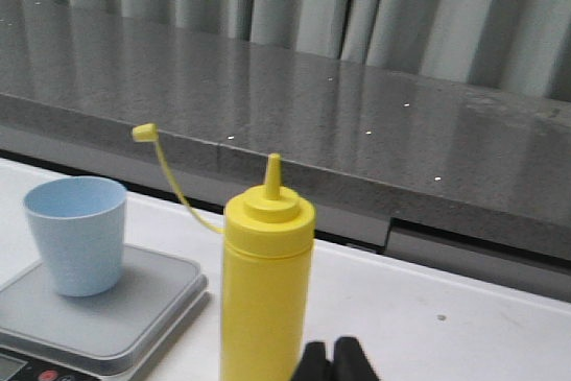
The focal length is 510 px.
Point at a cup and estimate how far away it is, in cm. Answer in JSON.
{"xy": [89, 268], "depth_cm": 41.5}
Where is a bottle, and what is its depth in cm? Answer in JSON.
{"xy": [269, 221], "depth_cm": 33.0}
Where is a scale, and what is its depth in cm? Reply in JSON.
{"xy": [73, 352], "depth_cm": 38.4}
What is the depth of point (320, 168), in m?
0.591
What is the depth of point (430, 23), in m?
1.082
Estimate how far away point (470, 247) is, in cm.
60.7
